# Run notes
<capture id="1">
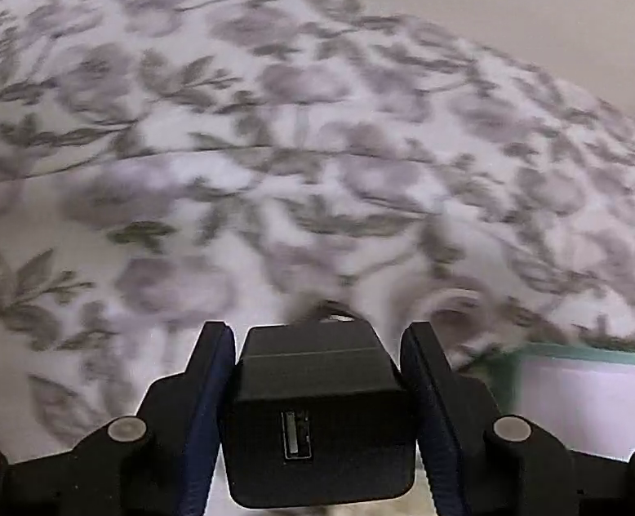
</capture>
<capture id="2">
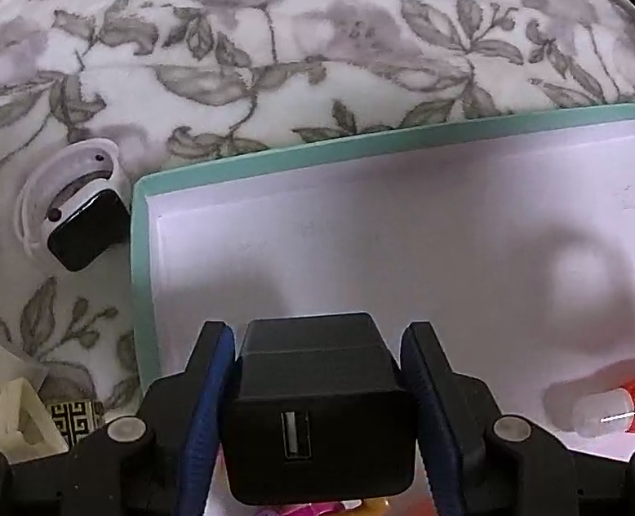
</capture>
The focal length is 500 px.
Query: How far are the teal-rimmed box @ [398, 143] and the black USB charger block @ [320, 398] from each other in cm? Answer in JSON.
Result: {"value_cm": 13.9}
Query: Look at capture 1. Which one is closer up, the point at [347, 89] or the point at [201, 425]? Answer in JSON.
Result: {"value": "point at [201, 425]"}
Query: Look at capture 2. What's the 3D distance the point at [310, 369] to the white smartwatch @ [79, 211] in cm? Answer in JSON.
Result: {"value_cm": 12.1}
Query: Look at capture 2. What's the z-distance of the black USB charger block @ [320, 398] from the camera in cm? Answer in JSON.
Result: {"value_cm": 9.6}
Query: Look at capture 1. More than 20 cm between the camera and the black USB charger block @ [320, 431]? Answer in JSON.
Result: {"value": false}
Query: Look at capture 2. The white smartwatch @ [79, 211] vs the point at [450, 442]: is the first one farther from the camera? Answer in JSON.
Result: {"value": true}
